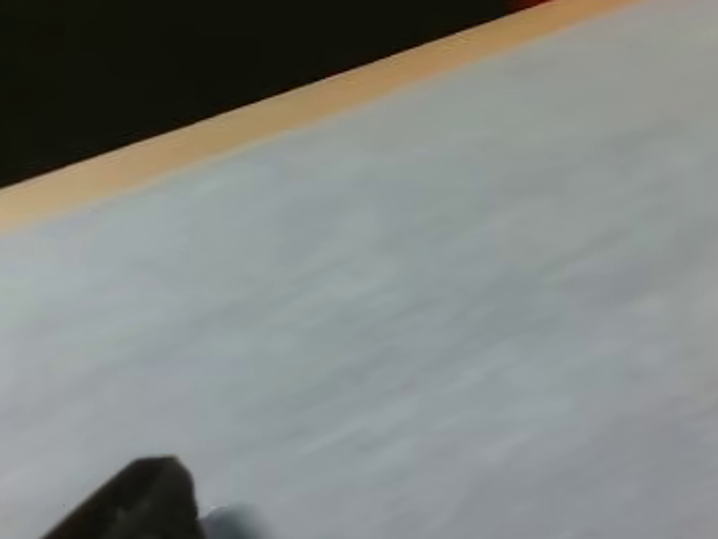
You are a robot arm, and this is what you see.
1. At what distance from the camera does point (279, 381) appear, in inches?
The camera is 22.2 inches from point (279, 381).
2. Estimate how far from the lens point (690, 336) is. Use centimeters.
52.2 centimeters or so.
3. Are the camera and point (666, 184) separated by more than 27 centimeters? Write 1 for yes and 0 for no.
1
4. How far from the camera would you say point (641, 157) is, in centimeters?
Looks like 61.0 centimeters.
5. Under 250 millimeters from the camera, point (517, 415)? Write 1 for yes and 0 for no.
0
